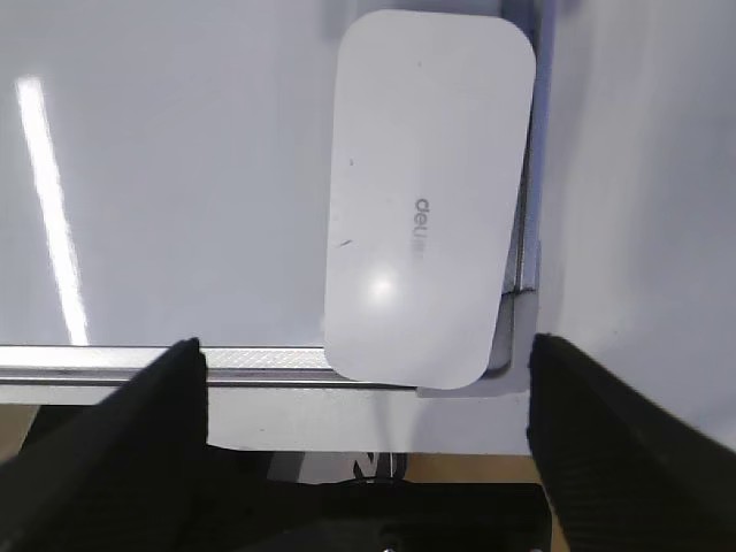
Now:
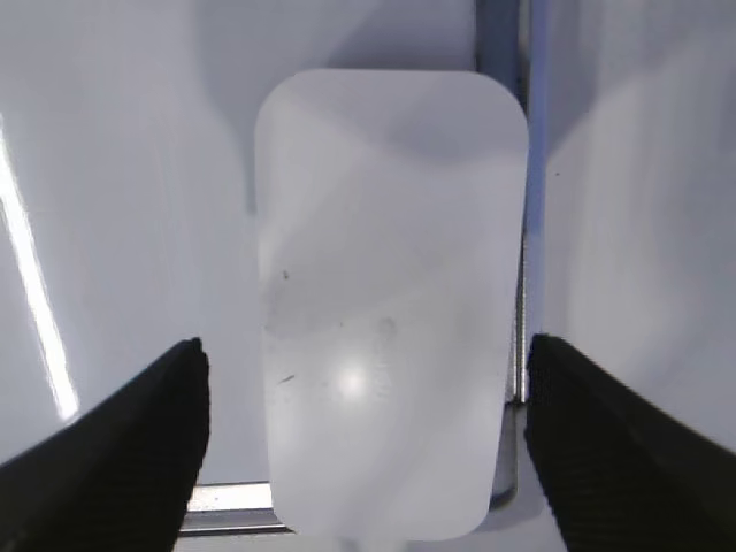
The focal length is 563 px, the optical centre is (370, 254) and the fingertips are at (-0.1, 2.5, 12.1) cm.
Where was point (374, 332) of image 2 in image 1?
[413, 209]
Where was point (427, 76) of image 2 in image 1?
[465, 21]
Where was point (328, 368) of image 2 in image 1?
[376, 236]
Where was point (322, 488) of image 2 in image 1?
[366, 337]
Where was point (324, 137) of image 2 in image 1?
[387, 62]
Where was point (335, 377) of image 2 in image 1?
[381, 244]
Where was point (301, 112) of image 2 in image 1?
[372, 41]
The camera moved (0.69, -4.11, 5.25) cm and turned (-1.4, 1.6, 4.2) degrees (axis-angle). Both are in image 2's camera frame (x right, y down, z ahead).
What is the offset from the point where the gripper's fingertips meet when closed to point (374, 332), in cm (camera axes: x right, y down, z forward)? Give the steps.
Same point in image 1: (413, 209)
Lens distortion: small
Without the rotation = (413, 209) rotated by (1.4, -1.6, -4.2) degrees = (393, 193)
Shift in y = 193 - 332 = -139 px
Pixels from centre = 193 - 254 = -61 px
Depth = (focal length * move down - pixels from centre * move ahead) / shift = (563 * (-4.11) - (-61) * 5.25) / (-139) = (-2313.93 - (-320.25)) / (-139) = -1993.68 / (-139) = 14.3 cm
Right of the camera = (x - centre x) * depth / focal length = (374 - 370) * 14.3 / 563 = 0.1 cm
Down from the camera = (y - centre y) * depth / focal length = (332 - 254) * 14.3 / 563 = 2.0 cm
Offset = (right, down, depth) - fingertips = (0.1, 2.0, 14.3) - (-0.1, 2.5, 12.1) = (0.2, -0.5, 2.2) cm
Would closing now pinch that exact spot? no
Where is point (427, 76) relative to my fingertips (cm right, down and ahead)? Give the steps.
Same point in image 1: (465, 21)
Lens distortion: small
Without the rotation = (465, 21) rotated by (1.4, -1.6, -4.2) degrees = (432, 0)
Shift in y = 0 - 76 = -76 px
Pixels from centre = 0 - 254 = -254 px
Depth = (focal length * move down - pixels from centre * move ahead) / shift = (563 * (-4.11) - (-254) * 5.25) / (-76) = (-2313.93 - (-1333.5)) / (-76) = -980.43 / (-76) = 12.9 cm
Right of the camera = (x - centre x) * depth / focal length = (427 - 370) * 12.9 / 563 = 1.3 cm
Down from the camera = (y - centre y) * depth / focal length = (76 - 254) * 12.9 / 563 = -4.1 cm
Offset = (right, down, depth) - fingertips = (1.3, -4.1, 12.9) - (-0.1, 2.5, 12.1) = (1.4, -6.6, 0.8) cm
Would closing now pinch that exact spot? no
